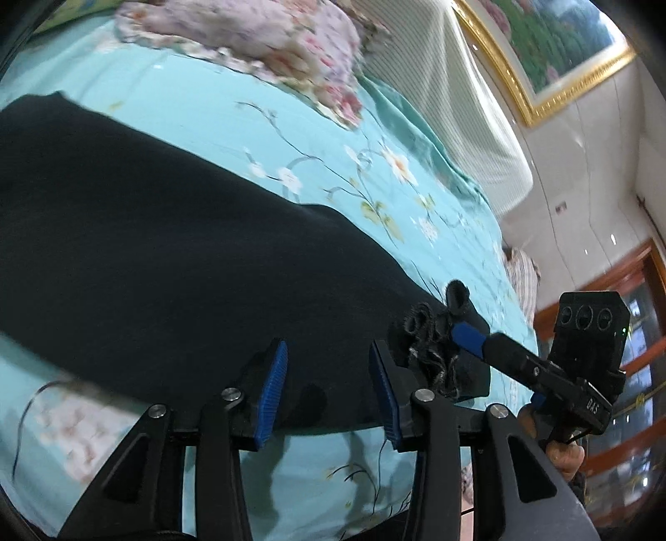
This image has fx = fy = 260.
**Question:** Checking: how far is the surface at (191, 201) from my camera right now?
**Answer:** Roughly 140 millimetres

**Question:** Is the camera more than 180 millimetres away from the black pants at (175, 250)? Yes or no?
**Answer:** No

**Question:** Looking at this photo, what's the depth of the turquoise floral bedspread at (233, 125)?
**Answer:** Roughly 209 millimetres

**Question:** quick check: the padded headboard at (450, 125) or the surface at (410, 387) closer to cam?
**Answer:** The surface at (410, 387)

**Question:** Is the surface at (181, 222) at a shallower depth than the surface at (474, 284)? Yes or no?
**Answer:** Yes

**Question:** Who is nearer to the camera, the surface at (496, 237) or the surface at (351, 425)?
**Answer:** The surface at (351, 425)

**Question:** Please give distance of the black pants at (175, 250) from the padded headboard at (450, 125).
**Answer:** Roughly 735 millimetres

